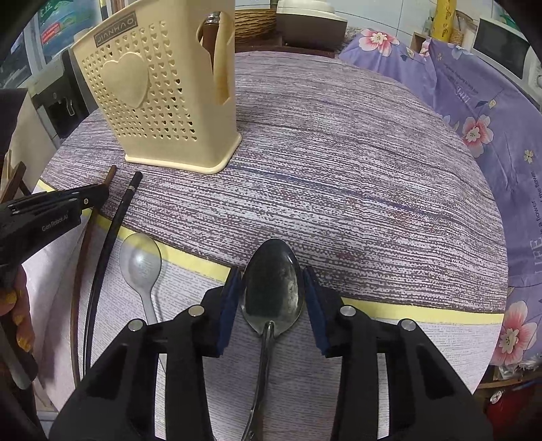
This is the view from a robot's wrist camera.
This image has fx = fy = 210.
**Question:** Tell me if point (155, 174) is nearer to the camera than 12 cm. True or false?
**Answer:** False

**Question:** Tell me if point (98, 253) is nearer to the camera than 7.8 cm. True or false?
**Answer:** False

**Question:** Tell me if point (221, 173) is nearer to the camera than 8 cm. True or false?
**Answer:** False

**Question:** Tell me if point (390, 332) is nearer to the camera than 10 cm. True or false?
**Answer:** True

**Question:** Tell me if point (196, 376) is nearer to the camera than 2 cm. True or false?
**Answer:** False

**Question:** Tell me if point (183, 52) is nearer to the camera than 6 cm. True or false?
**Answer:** False

